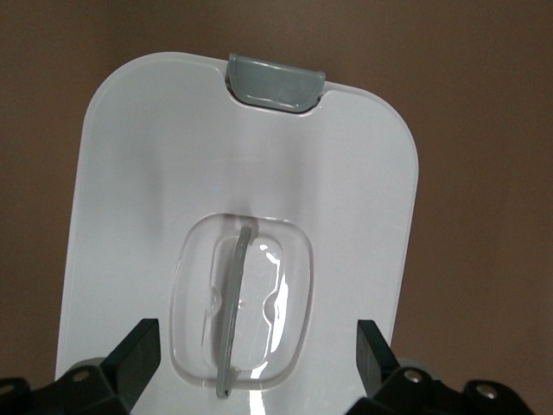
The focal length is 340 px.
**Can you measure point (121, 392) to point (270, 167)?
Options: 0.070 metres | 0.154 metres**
0.154 metres

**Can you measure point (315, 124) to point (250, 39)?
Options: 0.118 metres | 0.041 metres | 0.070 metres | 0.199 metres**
0.199 metres

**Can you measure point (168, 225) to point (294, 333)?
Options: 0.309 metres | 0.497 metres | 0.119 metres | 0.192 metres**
0.119 metres

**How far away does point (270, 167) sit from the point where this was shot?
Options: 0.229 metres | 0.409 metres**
0.229 metres

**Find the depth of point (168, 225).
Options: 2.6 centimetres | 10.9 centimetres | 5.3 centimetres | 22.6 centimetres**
22.6 centimetres

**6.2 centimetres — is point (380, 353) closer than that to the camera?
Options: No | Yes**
No

